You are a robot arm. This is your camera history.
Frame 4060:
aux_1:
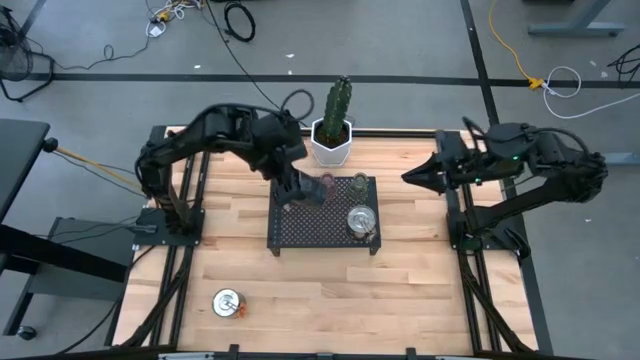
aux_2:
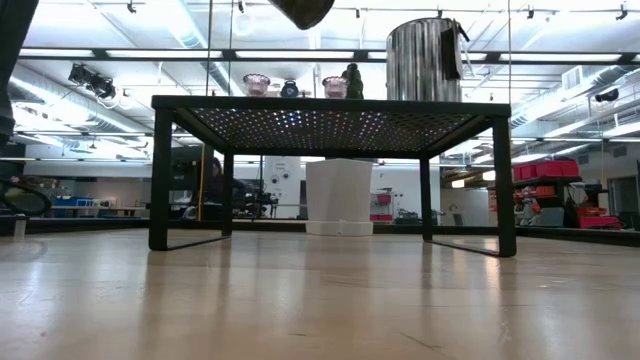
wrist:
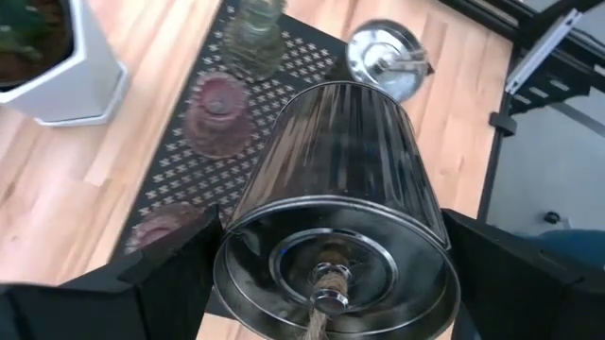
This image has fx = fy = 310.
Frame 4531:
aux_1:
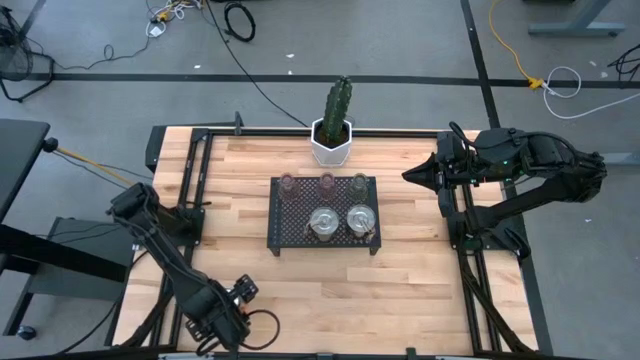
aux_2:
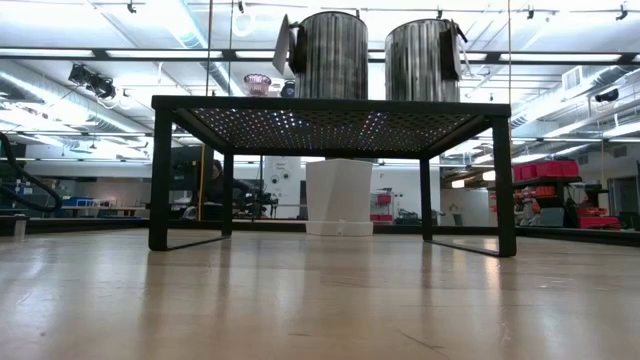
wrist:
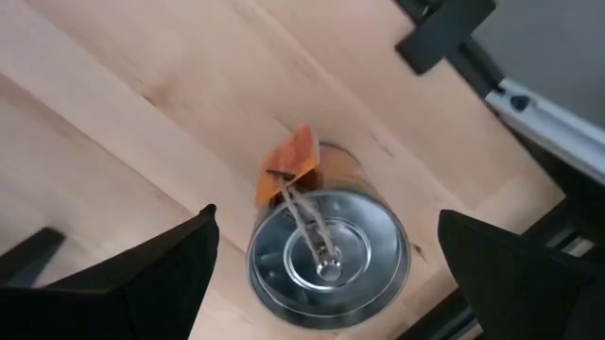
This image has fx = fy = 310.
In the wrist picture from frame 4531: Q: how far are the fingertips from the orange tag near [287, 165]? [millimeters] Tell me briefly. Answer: approx 45 mm
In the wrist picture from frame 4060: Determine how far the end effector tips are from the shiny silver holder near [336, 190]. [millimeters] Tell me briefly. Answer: roughly 35 mm
